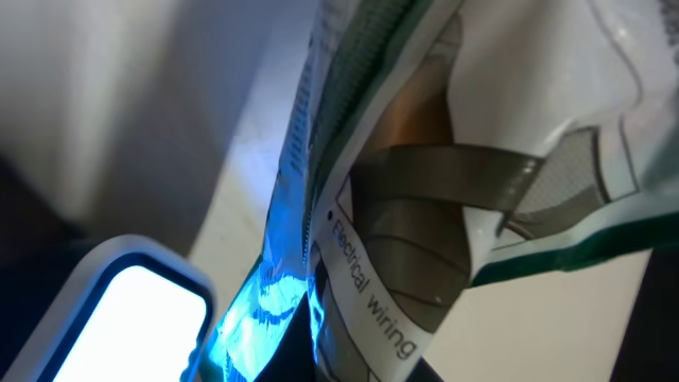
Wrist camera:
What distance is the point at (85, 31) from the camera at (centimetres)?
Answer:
Estimated at 14.0 cm.
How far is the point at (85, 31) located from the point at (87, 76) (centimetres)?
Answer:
Straight line: 2.0 cm.
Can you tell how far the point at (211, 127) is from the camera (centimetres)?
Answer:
Looks like 16.9 cm.
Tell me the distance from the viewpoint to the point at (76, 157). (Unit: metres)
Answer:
Its depth is about 0.177 m.
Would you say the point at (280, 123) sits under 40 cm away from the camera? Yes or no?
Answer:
yes
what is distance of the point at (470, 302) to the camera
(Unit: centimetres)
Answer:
About 25.6 cm.
